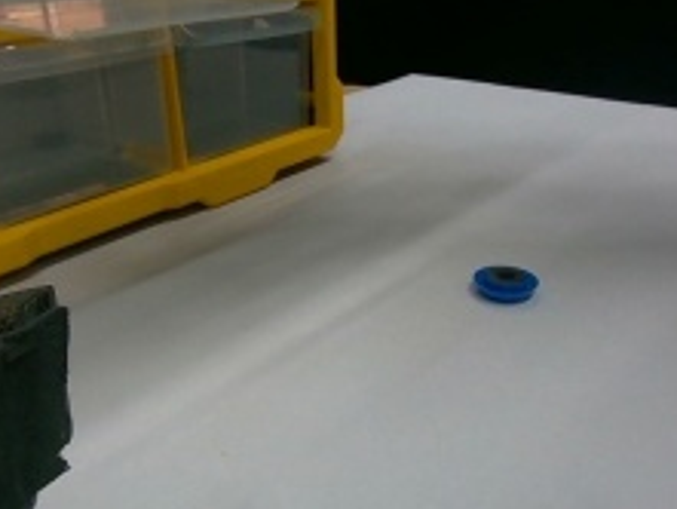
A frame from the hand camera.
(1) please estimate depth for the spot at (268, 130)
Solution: I'd say 444 mm.
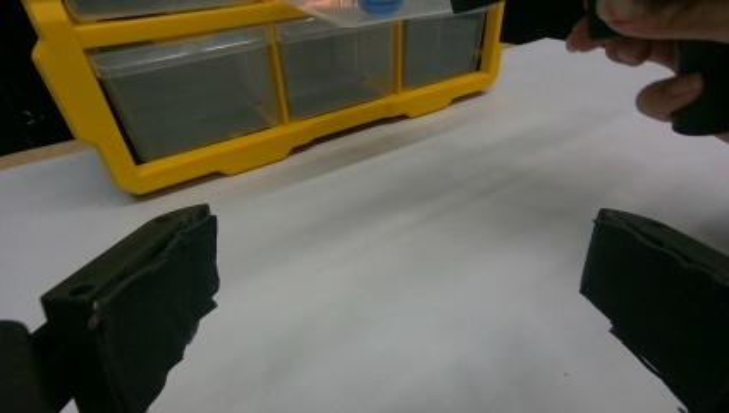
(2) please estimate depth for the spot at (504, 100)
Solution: I'd say 418 mm.
